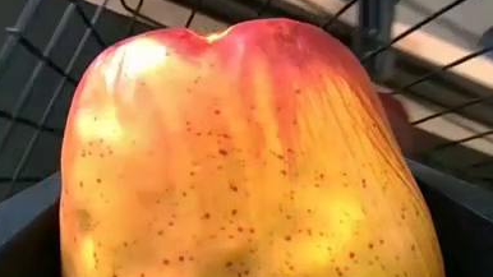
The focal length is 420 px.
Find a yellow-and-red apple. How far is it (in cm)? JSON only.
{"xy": [243, 189], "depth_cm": 6.4}
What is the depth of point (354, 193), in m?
0.066
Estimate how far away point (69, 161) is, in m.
0.071
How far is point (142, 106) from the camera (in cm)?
6.7
